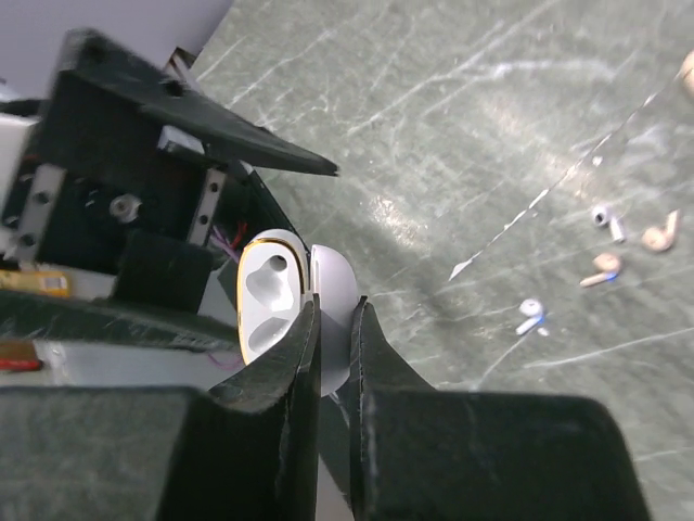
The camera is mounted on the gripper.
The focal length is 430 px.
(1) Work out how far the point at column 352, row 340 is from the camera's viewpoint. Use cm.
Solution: 10.4
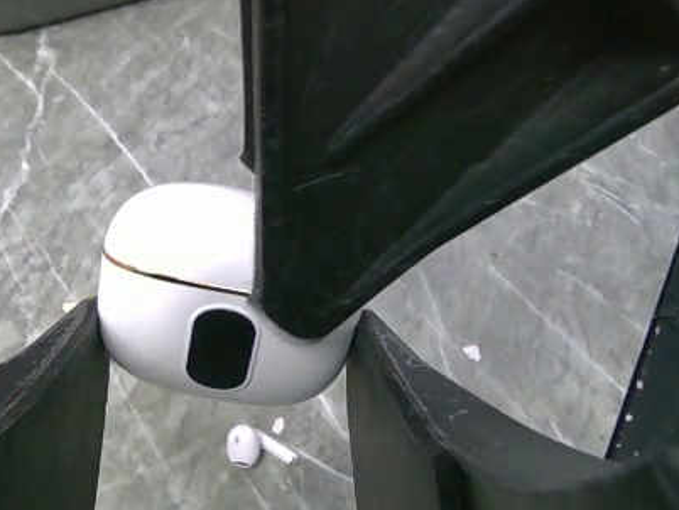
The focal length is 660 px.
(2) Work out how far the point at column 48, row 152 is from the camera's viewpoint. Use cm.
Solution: 40.0
